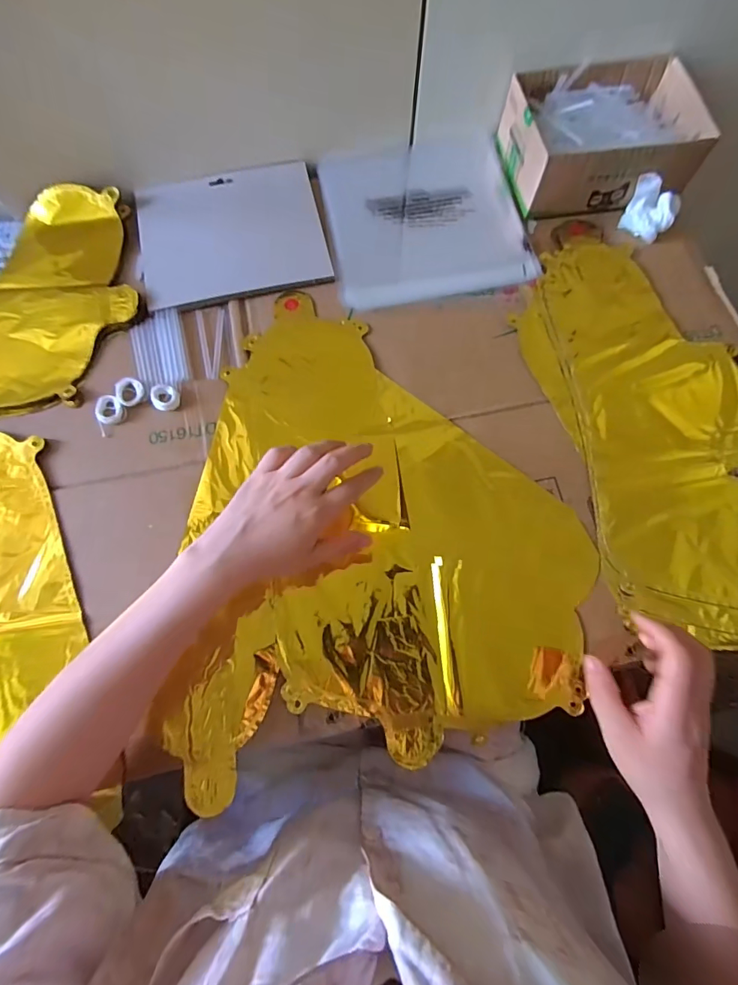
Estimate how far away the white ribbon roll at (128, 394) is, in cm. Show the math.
Edges: (114, 393), (145, 393)
True size: about 3.0 cm
Apparent size = 145 - 114 = 31 px
Focal length: about 450 px
Distance = focal length * true size / apparent size = 450 * 3.0 / 31 = 43.5 cm
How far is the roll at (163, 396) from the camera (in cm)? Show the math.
Edges: (149, 398), (180, 398)
True size: about 3.0 cm
Apparent size = 180 - 149 = 31 px
Distance = focal length * true size / apparent size = 450 * 3.0 / 31 = 43.5 cm
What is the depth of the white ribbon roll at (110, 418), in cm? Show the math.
Edges: (106, 394), (106, 436)
True size: about 4.0 cm
Apparent size = 436 - 394 = 42 px
Distance = focal length * true size / apparent size = 450 * 4.0 / 42 = 42.9 cm
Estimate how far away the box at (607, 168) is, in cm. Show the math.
Edges: (496, 137), (719, 137)
True size: about 24.7 cm
Apparent size = 719 - 496 = 223 px
Distance = focal length * true size / apparent size = 450 * 24.7 / 223 = 49.8 cm
